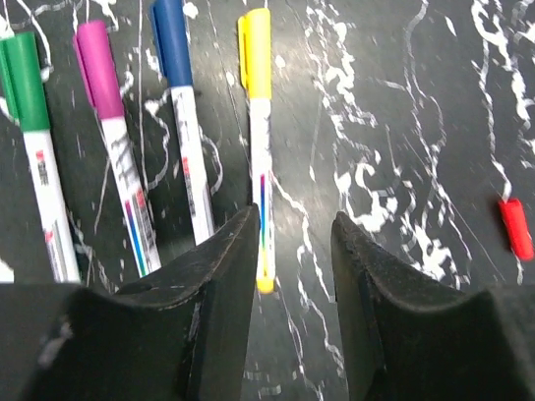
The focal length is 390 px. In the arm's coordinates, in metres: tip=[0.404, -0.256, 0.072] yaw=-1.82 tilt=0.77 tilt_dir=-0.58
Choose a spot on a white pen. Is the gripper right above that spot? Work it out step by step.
White pen: at (17, 57)
Going straight down, the gripper lands at: (267, 191)
Error right in the image ~ -0.104 m
Error up in the image ~ 0.061 m
Image right, in the arm's axes = (cos(yaw), sin(yaw)) = (cos(-1.82), sin(-1.82)) = (-0.247, -0.969)
Image up, in the arm's axes = (-sin(yaw), cos(yaw)) = (0.969, -0.247)
Move = error right * image right + error up * image up = -0.104 * (-0.247, -0.969) + 0.061 * (0.969, -0.247) = (0.085, 0.086) m
Goal = tip + move = (0.404, -0.256) + (0.085, 0.086) = (0.489, -0.170) m
Length of the move = sqrt(0.085**2 + 0.086**2) = 0.121 m
Lined up (within 0.02 m)? 0.121 >= 0.02, so no
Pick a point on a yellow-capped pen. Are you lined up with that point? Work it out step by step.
Yellow-capped pen: at (253, 25)
Going straight down, the gripper lands at: (267, 191)
Error right in the image ~ -0.007 m
Error up in the image ~ 0.079 m
Image right, in the arm's axes = (cos(yaw), sin(yaw)) = (cos(-1.82), sin(-1.82)) = (-0.247, -0.969)
Image up, in the arm's axes = (-sin(yaw), cos(yaw)) = (0.969, -0.247)
Move = error right * image right + error up * image up = -0.007 * (-0.247, -0.969) + 0.079 * (0.969, -0.247) = (0.078, -0.013) m
Goal = tip + move = (0.404, -0.256) + (0.078, -0.013) = (0.482, -0.269) m
Length of the move = sqrt(0.078**2 + (-0.013)**2) = 0.079 m
Lined up (within 0.02 m)? 0.079 >= 0.02, so no
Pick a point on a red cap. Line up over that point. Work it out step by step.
Red cap: at (511, 208)
Going straight down, the gripper lands at: (267, 191)
Error right in the image ~ 0.155 m
Error up in the image ~ -0.020 m
Image right, in the arm's axes = (cos(yaw), sin(yaw)) = (cos(-1.82), sin(-1.82)) = (-0.247, -0.969)
Image up, in the arm's axes = (-sin(yaw), cos(yaw)) = (0.969, -0.247)
Move = error right * image right + error up * image up = 0.155 * (-0.247, -0.969) + (-0.020) * (0.969, -0.247) = (-0.058, -0.145) m
Goal = tip + move = (0.404, -0.256) + (-0.058, -0.145) = (0.346, -0.401) m
Length of the move = sqrt((-0.058)**2 + (-0.145)**2) = 0.156 m
Lined up already (within 0.02 m)? 0.156 >= 0.02, so no
